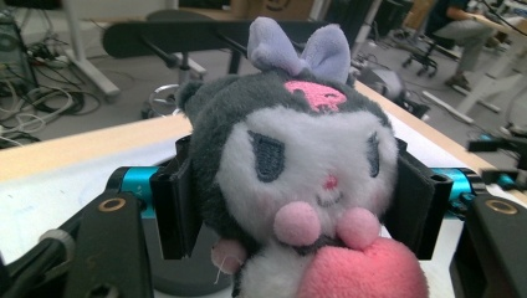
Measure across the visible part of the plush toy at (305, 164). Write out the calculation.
Real size ~ 6.3 cm
Edges: (197, 188), (396, 145)
Apparent size = sqrt((396 - 197)**2 + (188 - 145)**2) = 204 px
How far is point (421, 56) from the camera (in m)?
3.30
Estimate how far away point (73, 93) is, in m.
1.39
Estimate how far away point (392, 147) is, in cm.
8.4
